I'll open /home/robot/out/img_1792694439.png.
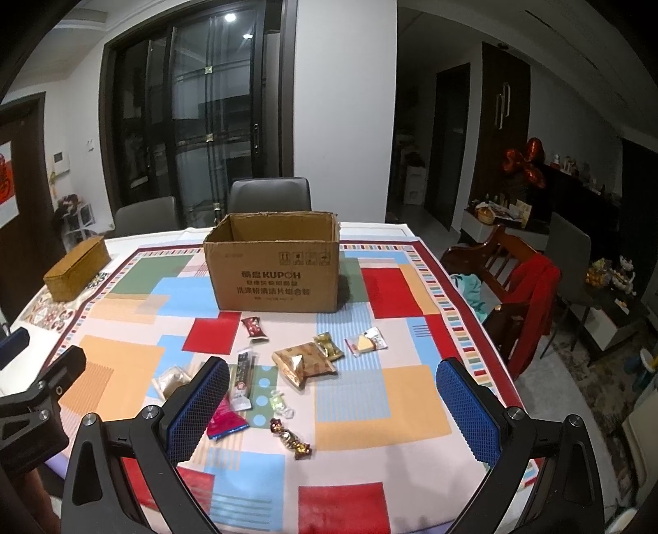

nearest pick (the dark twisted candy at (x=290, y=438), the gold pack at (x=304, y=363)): the dark twisted candy
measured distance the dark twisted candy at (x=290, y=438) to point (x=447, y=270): 80 cm
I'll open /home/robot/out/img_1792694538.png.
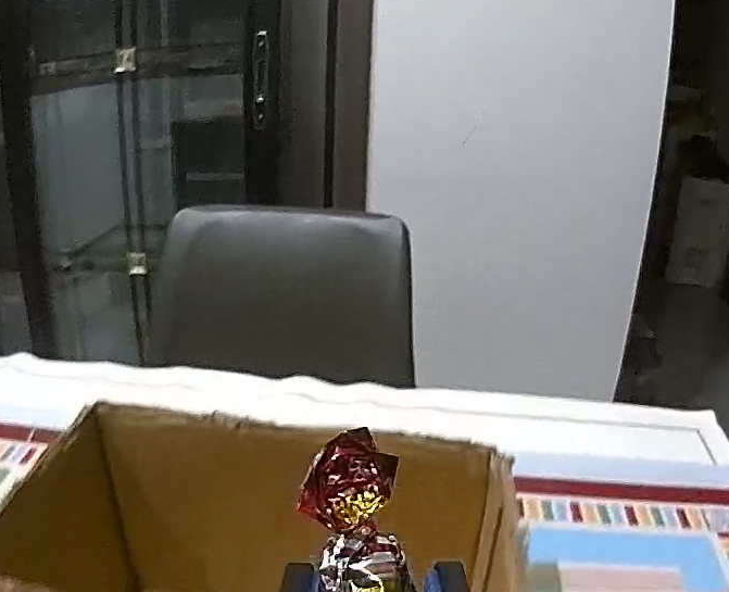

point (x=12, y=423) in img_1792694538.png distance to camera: 60 cm
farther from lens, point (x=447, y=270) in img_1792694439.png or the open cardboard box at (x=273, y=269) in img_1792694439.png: point (x=447, y=270) in img_1792694439.png
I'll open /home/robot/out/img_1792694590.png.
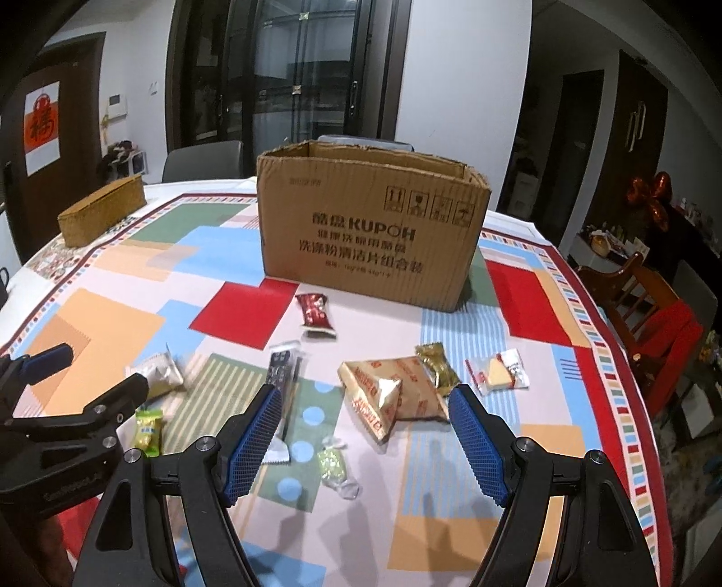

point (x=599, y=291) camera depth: 59 cm
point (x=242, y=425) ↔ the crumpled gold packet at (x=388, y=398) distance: 12 cm
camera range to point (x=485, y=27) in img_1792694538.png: 122 cm
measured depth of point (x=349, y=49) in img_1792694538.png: 128 cm
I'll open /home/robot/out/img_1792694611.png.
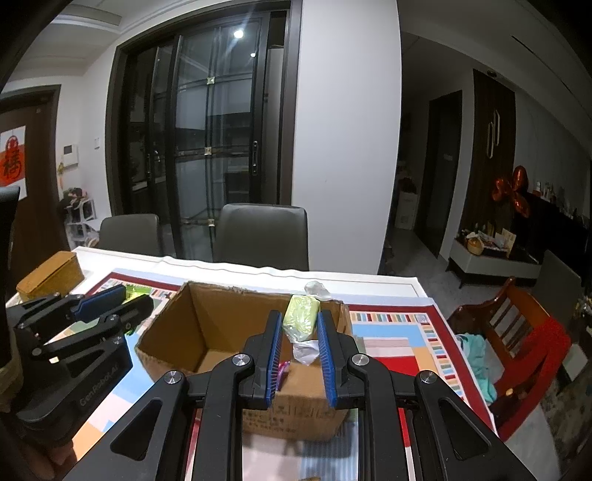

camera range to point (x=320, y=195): 127 cm
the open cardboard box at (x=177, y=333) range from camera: 28 cm
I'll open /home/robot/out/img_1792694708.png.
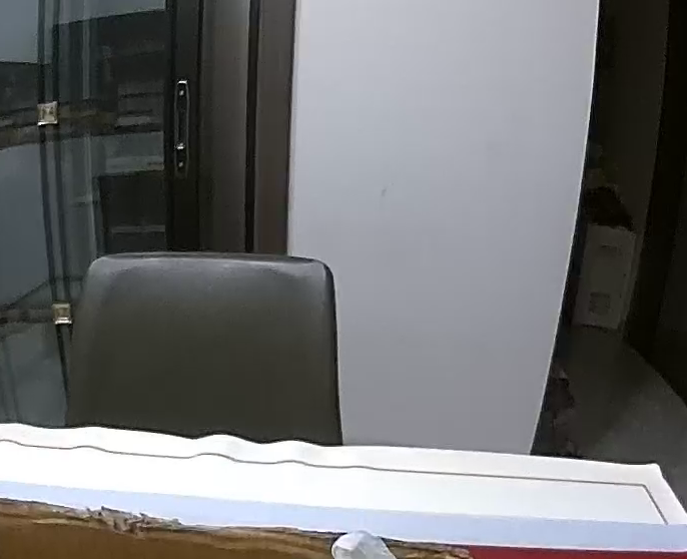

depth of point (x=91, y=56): 129 cm
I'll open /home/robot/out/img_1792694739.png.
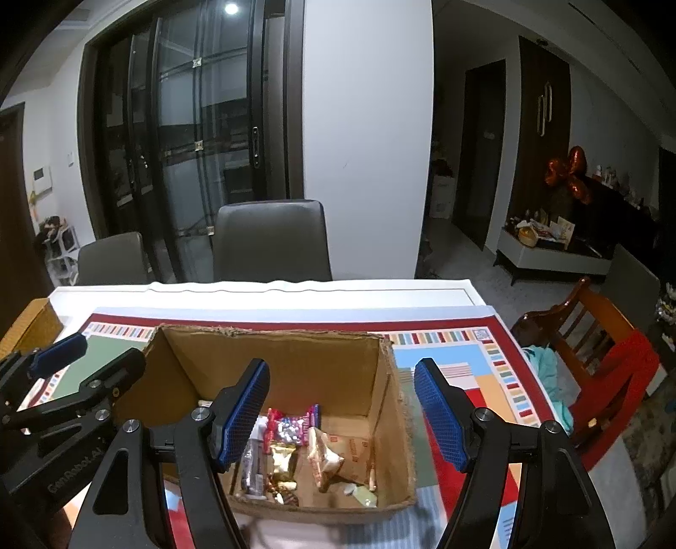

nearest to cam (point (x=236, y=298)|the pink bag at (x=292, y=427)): the pink bag at (x=292, y=427)
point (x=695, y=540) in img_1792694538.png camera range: 47 cm
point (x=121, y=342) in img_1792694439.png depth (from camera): 37 cm
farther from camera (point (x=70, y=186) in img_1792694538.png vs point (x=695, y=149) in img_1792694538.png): point (x=695, y=149) in img_1792694538.png
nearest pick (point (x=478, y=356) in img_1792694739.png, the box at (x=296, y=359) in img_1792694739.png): the box at (x=296, y=359) in img_1792694739.png
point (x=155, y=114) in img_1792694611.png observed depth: 122 cm
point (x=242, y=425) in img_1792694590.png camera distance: 8 cm
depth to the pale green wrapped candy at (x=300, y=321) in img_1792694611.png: 12 cm
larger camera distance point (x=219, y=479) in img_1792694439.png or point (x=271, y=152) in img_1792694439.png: point (x=271, y=152) in img_1792694439.png
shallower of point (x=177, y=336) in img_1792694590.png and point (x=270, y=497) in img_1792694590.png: point (x=270, y=497) in img_1792694590.png
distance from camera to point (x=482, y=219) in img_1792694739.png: 245 cm
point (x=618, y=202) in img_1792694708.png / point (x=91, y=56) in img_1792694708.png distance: 293 cm
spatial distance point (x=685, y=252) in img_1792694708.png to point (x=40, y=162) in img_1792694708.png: 274 cm
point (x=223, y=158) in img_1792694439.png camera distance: 143 cm
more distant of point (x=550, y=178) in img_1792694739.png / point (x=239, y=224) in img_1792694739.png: point (x=550, y=178) in img_1792694739.png
